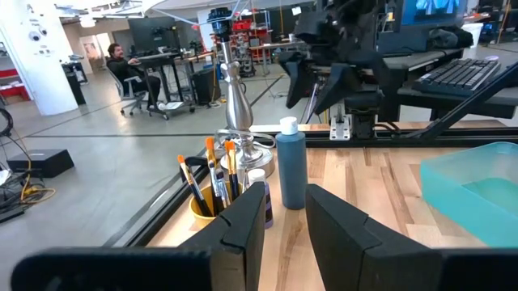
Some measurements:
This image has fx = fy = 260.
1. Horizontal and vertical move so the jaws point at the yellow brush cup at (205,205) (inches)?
3 inches left, 5 inches down.
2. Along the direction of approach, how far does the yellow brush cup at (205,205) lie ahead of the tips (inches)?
Approximately 8 inches.
